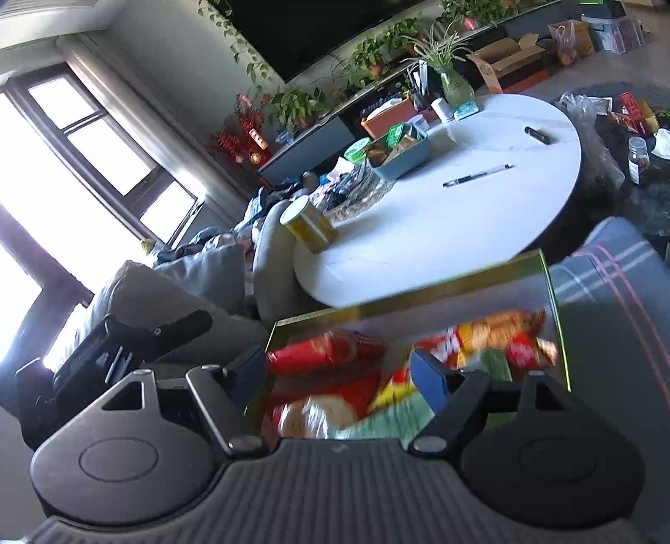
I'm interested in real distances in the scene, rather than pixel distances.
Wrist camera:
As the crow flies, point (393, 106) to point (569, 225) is 58.5 cm.
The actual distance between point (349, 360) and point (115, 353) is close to 17.0 cm.
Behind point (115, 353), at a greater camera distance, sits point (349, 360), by 9.2 cm.
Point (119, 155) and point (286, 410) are 193.0 cm apart.
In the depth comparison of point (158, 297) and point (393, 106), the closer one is point (158, 297).
